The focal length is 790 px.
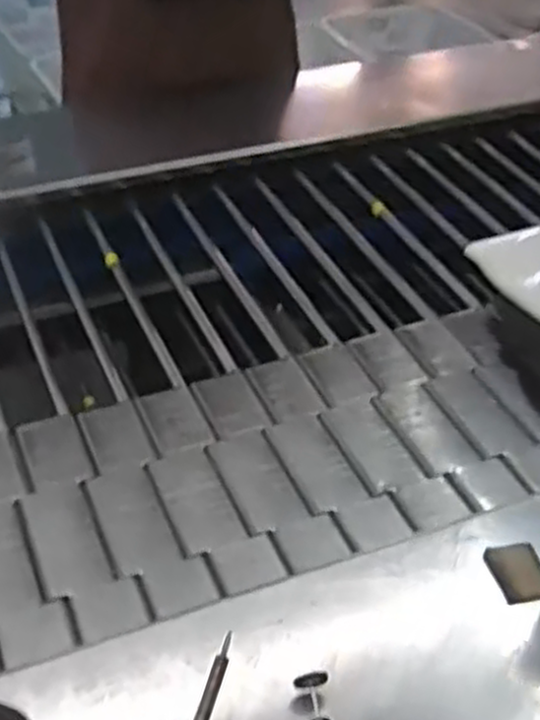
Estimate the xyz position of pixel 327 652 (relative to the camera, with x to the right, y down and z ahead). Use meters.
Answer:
(0.044, 0.223, 0.570)

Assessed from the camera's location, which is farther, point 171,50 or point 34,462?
point 171,50

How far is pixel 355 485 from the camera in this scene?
77.2 cm

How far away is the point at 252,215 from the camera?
1.27 metres

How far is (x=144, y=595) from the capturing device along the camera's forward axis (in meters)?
0.66

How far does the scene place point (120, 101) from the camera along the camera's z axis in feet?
4.49

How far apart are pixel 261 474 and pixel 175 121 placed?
83.6cm

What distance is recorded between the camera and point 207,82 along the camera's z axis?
4.677 ft

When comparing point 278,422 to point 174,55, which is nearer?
point 278,422

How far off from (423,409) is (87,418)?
36.1cm

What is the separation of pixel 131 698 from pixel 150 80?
1.07 m

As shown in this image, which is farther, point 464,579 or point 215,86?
point 215,86

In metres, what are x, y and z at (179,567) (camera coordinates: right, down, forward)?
(-0.081, 0.187, 0.681)

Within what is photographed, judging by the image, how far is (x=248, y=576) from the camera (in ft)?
2.21

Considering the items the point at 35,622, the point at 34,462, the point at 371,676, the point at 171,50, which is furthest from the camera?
the point at 171,50

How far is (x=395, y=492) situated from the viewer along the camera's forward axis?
76.6cm

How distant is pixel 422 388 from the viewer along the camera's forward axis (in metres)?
0.90

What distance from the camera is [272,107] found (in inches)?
59.87

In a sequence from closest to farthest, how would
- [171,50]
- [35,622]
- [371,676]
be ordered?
[371,676] → [35,622] → [171,50]

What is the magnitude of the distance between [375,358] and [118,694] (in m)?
0.52

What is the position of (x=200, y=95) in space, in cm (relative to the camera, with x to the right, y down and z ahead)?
(-11.7, -41.9, 143.4)

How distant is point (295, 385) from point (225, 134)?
744 mm

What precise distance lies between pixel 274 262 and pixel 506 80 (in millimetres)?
838
